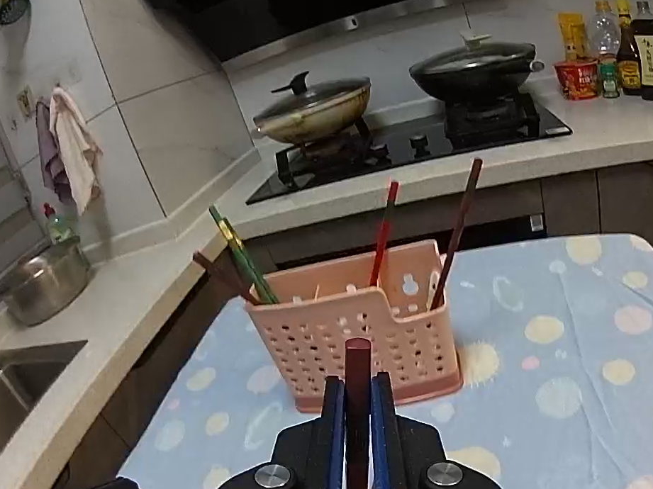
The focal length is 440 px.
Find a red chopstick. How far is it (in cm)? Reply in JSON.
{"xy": [445, 273], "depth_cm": 40.7}
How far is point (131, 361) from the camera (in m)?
0.63
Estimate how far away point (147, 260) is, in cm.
92.4
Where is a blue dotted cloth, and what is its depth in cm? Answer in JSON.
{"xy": [598, 388], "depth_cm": 37.2}
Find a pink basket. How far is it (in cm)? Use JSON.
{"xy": [335, 305], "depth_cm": 38.2}
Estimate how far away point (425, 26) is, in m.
1.15
